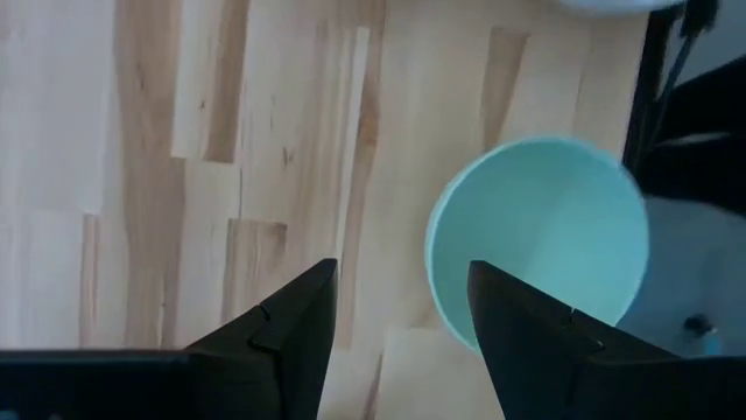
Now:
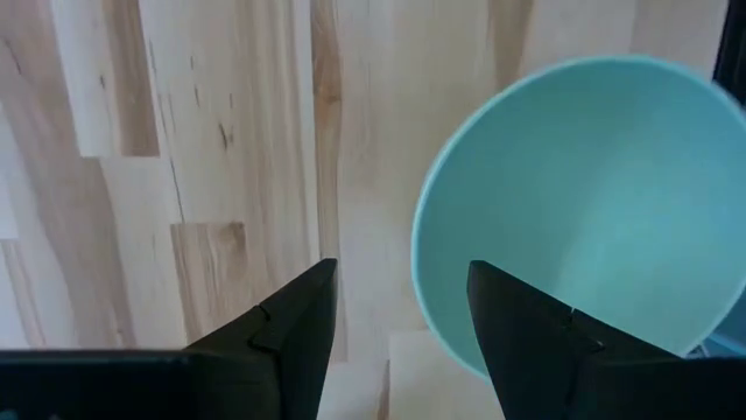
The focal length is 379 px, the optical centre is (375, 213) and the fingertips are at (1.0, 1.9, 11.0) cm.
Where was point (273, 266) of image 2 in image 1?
[304, 262]
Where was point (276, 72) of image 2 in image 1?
[333, 116]
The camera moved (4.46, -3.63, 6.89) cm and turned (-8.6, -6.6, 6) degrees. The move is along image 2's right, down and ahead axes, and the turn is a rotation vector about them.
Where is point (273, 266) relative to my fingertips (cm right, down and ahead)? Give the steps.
In image 1: (304, 262)
Lens distortion: small
Without the rotation = (304, 262) rotated by (8.6, 6.6, -6) degrees = (351, 209)
Disparity in x = 351 - 273 = 78 px
Pixels from centre = 351 - 375 = -24 px
Depth = (focal length * move right - pixels from centre * move ahead) / disparity = (379 * 4.46 - (-24) * 6.89) / 78 = (1690.34 - (-165.36)) / 78 = 1855.7 / 78 = 23.8 cm
Right of the camera = (x - centre x) * depth / focal length = (273 - 375) * 23.8 / 379 = -6.4 cm
Down from the camera = (y - centre y) * depth / focal length = (266 - 213) * 23.8 / 379 = 3.3 cm
From the fingertips = (right, down, depth) - fingertips = (-6.4, 3.3, 23.8) - (1.0, 1.9, 11.0) = (-7.4, 1.4, 12.8) cm
Between the fingers? no
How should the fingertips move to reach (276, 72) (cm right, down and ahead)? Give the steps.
In image 1: (333, 116)
Lens distortion: small
Without the rotation = (333, 116) rotated by (8.6, 6.6, -6) degrees = (362, 57)
Disparity in x = 362 - 276 = 86 px
Pixels from centre = 362 - 375 = -13 px
Depth = (focal length * move right - pixels from centre * move ahead) / disparity = (379 * 4.46 - (-13) * 6.89) / 86 = (1690.34 - (-89.57)) / 86 = 1779.91 / 86 = 20.7 cm
Right of the camera = (x - centre x) * depth / focal length = (276 - 375) * 20.7 / 379 = -5.4 cm
Down from the camera = (y - centre y) * depth / focal length = (72 - 213) * 20.7 / 379 = -7.7 cm
From the fingertips = (right, down, depth) - fingertips = (-5.4, -7.7, 20.7) - (1.0, 1.9, 11.0) = (-6.4, -9.6, 9.7) cm
Between the fingers? no
